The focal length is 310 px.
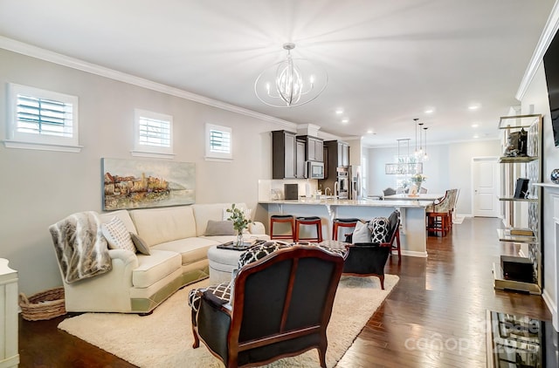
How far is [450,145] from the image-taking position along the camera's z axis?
1136 cm

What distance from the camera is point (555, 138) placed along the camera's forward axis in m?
2.85

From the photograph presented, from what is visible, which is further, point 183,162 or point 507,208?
point 507,208

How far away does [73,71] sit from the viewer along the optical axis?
372cm

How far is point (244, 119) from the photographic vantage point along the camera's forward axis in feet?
20.8

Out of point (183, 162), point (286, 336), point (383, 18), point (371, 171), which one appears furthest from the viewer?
point (371, 171)

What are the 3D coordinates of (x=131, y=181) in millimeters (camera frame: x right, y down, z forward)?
(-2015, -30, 4273)

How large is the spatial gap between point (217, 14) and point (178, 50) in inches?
36.5

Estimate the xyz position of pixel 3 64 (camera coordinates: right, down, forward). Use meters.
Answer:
(-2.79, -1.20, 3.17)

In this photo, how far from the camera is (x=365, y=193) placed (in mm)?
12766

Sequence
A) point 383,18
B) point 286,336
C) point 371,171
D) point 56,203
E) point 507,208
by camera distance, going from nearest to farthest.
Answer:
point 286,336 < point 383,18 < point 56,203 < point 507,208 < point 371,171

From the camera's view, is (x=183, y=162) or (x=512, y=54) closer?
(x=512, y=54)

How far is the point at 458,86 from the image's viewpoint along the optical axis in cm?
484

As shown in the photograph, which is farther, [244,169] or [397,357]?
[244,169]

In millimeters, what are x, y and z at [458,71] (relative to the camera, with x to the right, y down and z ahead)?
(2377, -1494, 4180)

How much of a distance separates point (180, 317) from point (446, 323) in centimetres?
252

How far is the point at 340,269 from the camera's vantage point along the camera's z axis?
2.11m

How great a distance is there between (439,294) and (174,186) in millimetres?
3908

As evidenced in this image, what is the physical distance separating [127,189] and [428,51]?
4.10 meters

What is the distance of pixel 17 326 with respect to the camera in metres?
2.09

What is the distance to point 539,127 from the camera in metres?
3.71

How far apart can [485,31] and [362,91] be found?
2.07m

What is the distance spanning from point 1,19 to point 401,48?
3.85m
